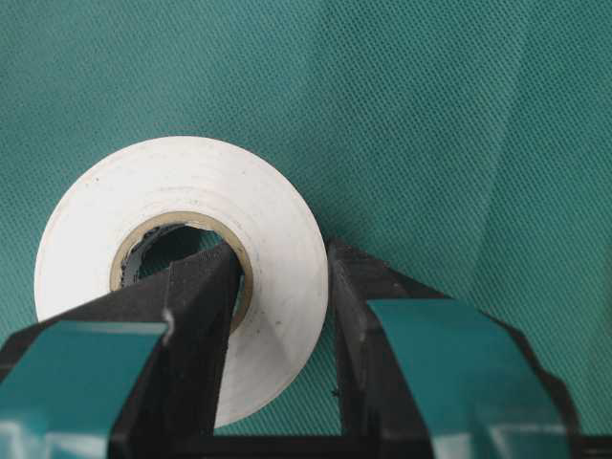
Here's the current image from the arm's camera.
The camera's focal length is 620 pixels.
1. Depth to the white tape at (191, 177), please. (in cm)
15.7cm from the camera.
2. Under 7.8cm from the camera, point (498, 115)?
no
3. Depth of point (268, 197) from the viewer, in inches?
Looks like 6.2in.
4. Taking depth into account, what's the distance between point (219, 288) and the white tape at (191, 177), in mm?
Close to 44mm.
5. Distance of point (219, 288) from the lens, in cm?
Depth: 12.3cm.
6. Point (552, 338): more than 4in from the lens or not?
yes
